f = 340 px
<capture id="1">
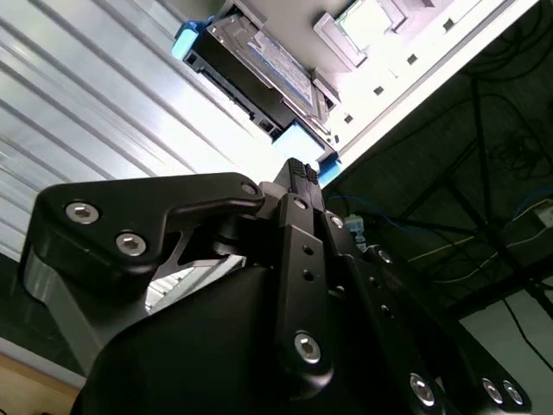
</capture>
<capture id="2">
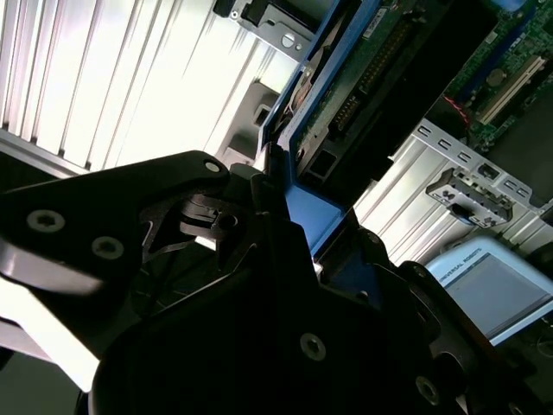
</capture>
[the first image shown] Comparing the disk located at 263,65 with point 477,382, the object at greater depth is the disk located at 263,65.
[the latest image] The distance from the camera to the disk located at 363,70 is 0.121 m.
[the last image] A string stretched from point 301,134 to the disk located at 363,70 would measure 0.045 m.
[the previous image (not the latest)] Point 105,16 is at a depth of 0.312 m.
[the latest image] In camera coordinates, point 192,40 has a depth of 0.403 m.
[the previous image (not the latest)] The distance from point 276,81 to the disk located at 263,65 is 0.014 m.
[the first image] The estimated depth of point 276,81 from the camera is 0.203 m.
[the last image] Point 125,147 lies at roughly 0.478 m from the camera.
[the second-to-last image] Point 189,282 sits 0.487 m from the camera.
